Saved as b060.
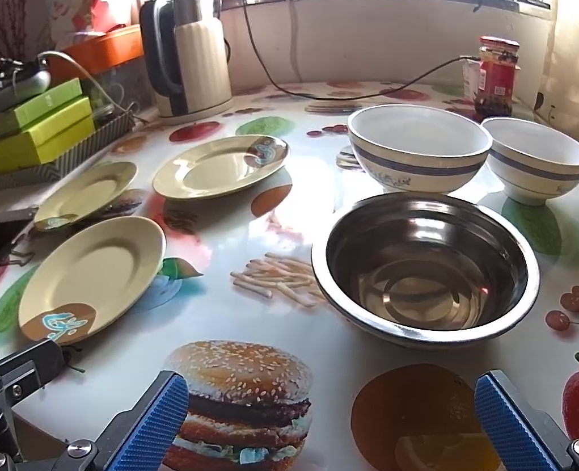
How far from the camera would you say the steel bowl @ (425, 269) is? 215 millimetres
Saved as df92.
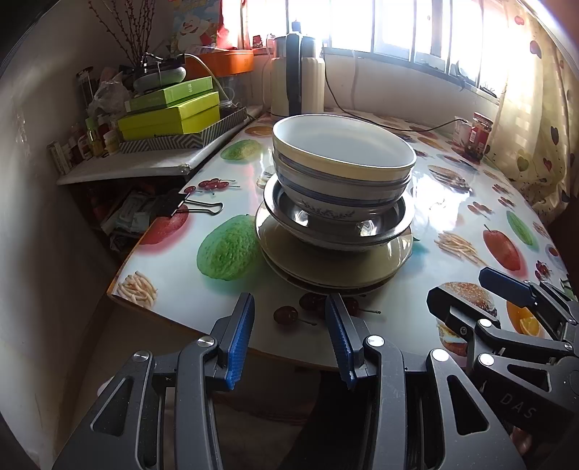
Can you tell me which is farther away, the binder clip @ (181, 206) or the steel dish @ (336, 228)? The binder clip
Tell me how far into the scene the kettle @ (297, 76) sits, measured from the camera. 370 millimetres
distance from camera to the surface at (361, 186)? 122 millimetres
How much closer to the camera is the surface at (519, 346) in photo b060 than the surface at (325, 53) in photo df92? 363 millimetres
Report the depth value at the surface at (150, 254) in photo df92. 218 millimetres
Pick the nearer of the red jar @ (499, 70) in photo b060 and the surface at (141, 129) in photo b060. The red jar @ (499, 70) in photo b060
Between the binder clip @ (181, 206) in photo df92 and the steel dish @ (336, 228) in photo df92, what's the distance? 219 millimetres
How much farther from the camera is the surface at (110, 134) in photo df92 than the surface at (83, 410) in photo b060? 288 millimetres
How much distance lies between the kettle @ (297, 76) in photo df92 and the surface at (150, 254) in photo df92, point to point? 429 millimetres
